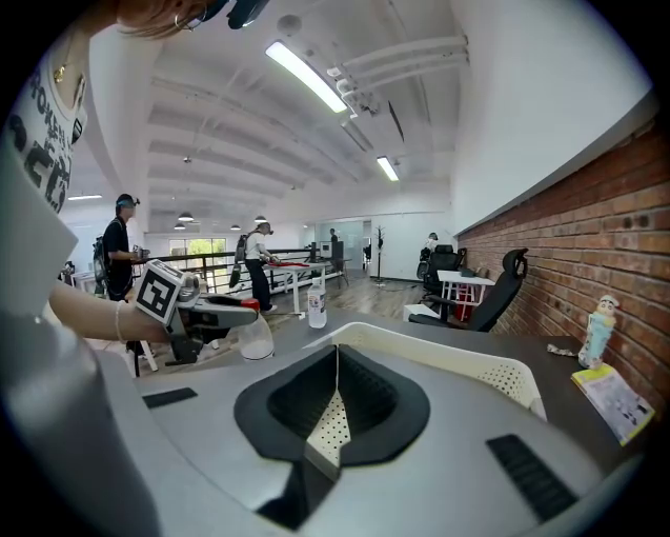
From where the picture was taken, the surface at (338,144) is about 3.11 meters away.
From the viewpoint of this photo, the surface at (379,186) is 4.77 meters away.
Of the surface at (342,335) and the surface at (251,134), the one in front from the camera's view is the surface at (342,335).
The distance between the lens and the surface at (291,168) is 4.47 meters.
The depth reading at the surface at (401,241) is 4.60 meters.
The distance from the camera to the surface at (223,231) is 5.45 meters.
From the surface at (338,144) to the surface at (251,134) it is 1.96 meters.
